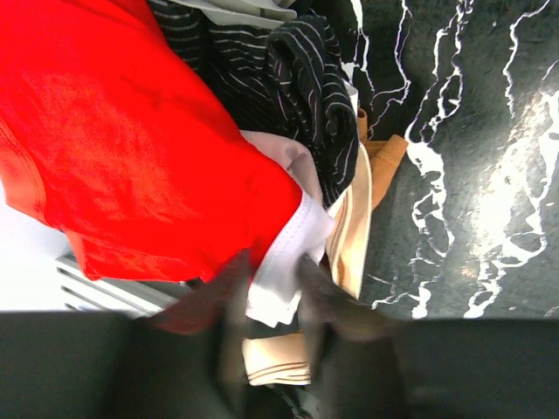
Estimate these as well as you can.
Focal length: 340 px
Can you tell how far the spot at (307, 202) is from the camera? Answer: Depth: 13.8 cm.
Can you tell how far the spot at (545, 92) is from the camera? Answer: Depth: 17.1 cm.
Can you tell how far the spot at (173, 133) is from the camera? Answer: Depth: 13.3 cm.
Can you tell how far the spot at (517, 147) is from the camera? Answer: Depth: 18.5 cm.
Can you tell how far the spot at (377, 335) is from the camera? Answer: Depth: 3.7 cm.
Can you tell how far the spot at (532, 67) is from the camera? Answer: Depth: 17.0 cm.
